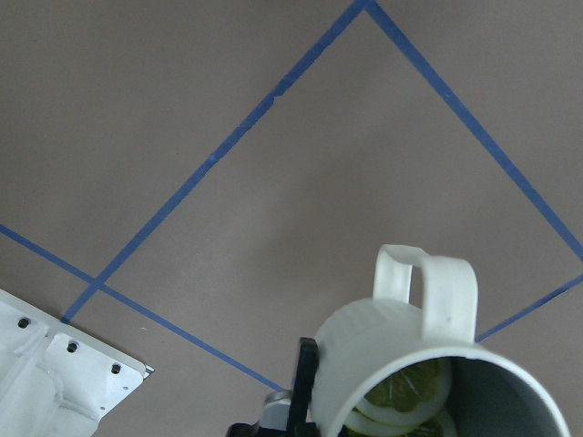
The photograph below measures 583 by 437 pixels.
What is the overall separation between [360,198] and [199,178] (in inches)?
6.14

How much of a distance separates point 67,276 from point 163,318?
4.47 inches

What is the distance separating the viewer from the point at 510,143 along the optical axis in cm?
38.6

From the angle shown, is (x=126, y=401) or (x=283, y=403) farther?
(x=126, y=401)

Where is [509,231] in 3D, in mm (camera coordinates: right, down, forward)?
(226, 11, 439)

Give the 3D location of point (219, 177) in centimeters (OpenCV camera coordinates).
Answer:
(-6.8, -4.1, 40.0)

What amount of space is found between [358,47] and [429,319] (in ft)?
0.794

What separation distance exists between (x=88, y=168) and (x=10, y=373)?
25.2cm

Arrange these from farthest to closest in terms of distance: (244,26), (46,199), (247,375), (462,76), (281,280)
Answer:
(247,375) → (281,280) → (46,199) → (462,76) → (244,26)

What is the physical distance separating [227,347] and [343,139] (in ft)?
0.979

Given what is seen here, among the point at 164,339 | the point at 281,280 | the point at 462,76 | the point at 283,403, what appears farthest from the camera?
the point at 164,339

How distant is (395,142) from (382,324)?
0.738ft

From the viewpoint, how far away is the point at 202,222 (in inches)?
16.80

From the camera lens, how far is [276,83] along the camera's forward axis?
354mm

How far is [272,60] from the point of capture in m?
0.344

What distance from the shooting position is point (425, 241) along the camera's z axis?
17.47 inches

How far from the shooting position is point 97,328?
50.2cm

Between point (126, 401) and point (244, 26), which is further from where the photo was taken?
point (126, 401)

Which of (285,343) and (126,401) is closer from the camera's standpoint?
(285,343)

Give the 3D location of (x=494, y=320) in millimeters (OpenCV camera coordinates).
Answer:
(243, 119, 508)

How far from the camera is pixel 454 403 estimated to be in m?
0.225

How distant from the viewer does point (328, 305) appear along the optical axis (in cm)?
49.0

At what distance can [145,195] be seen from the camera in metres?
0.409
